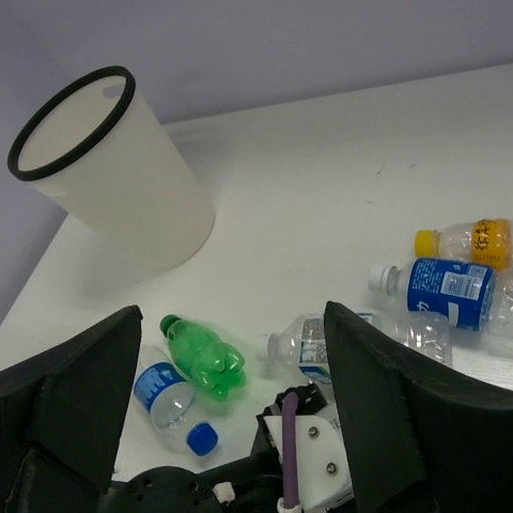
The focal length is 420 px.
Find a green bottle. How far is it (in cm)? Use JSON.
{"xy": [207, 358], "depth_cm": 45.3}
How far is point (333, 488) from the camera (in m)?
0.207
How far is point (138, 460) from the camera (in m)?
0.498
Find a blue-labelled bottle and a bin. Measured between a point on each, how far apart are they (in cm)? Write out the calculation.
Blue-labelled bottle: pixel (448, 294), depth ≈ 38.5 cm
Bin: pixel (118, 182), depth ≈ 50.5 cm
Offset in the image plane ≈ 36.1 cm
Depth offset = 50.5 − 38.5 = 12.0 cm
Distance = √(offset in the image plane² + depth offset²) = √(36.1² + 12.0²) = 38.0 cm
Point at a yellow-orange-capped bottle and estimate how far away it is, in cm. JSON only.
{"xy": [491, 241], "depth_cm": 40.0}
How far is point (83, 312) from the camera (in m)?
0.688
